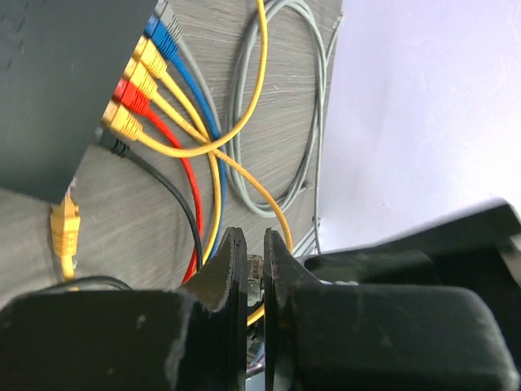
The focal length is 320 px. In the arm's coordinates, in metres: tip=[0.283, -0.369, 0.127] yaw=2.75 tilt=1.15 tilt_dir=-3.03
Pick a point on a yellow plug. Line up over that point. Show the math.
Yellow plug: at (66, 219)
Spot straight below the gripper: (93, 193)
Offset right in the image ≈ -0.027 m
Offset up in the image ≈ -0.003 m
Image right, in the arm's axes = (cos(yaw), sin(yaw)) = (cos(2.75), sin(2.75)) = (-0.924, 0.382)
Image up, in the arm's axes = (-sin(yaw), cos(yaw)) = (-0.382, -0.924)
Move = offset right * image right + offset up * image up = -0.027 * (-0.924, 0.382) + (-0.003) * (-0.382, -0.924) = (0.026, -0.008) m
New position = tip + move = (0.283, -0.369) + (0.026, -0.008) = (0.309, -0.377) m
Distance to move = sqrt(0.026^2 + (-0.008)^2) = 0.027 m
Lined up to begin with (within 0.02 m)? 0.027 >= 0.02, so no
